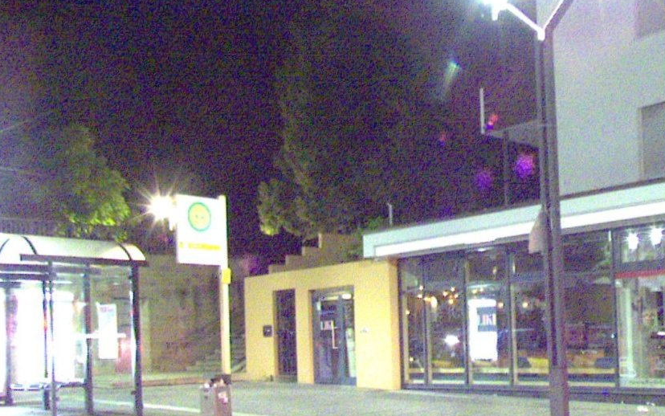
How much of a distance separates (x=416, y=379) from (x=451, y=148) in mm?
11500

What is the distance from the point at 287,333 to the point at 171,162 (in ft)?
142

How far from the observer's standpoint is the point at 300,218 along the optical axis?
34633mm

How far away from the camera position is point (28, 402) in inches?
634

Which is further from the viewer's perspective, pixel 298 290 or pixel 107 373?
pixel 107 373

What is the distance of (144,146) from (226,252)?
191ft

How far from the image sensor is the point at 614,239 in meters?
13.0

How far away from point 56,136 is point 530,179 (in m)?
19.9

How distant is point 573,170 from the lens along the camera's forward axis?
18005 mm

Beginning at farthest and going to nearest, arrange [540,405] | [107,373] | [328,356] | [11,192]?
[11,192]
[107,373]
[328,356]
[540,405]

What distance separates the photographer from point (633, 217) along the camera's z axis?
12.3m

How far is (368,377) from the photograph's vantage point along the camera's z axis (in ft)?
55.8

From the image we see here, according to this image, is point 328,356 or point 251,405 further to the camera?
point 328,356

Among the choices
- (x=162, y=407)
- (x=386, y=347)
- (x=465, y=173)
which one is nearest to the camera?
(x=162, y=407)

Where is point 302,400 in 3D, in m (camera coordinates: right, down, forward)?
(-0.57, 3.55, 15.00)

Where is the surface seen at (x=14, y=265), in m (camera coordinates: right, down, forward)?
(-4.94, 0.89, 12.77)

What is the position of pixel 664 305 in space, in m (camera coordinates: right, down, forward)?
(5.74, 1.61, 13.42)

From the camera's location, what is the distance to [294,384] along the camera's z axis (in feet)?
62.0

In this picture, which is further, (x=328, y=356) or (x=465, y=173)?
(x=465, y=173)

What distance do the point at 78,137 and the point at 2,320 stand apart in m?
19.2

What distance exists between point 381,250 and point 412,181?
29.6ft

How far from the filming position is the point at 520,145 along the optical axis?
82.4ft

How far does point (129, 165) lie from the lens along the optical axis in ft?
216
